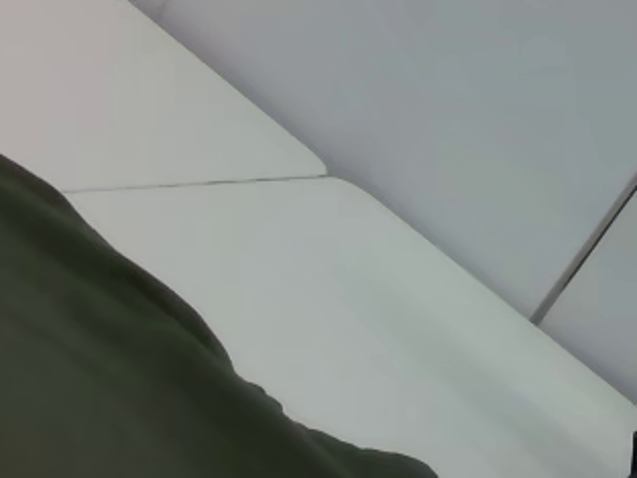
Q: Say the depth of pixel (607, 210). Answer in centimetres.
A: Close to 83.3 cm.
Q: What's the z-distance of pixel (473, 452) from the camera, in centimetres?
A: 62.3 cm or so.
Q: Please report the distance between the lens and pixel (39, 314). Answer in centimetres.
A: The depth is 50.4 cm.
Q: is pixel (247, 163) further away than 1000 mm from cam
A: No.
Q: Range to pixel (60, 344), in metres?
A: It's about 0.494 m away.
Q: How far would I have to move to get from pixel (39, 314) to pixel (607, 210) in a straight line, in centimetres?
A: That's roughly 45.3 cm.
